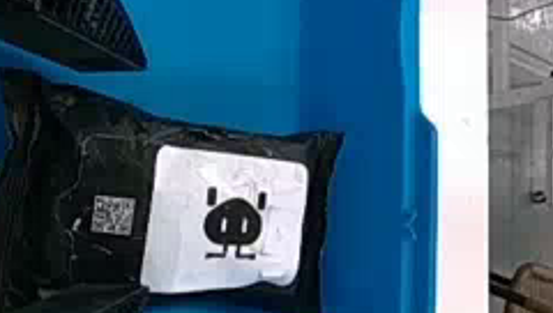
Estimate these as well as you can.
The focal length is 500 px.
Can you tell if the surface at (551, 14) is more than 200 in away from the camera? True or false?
False.
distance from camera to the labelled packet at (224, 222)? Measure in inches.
7.8 in.
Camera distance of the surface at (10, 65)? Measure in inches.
7.5 in.
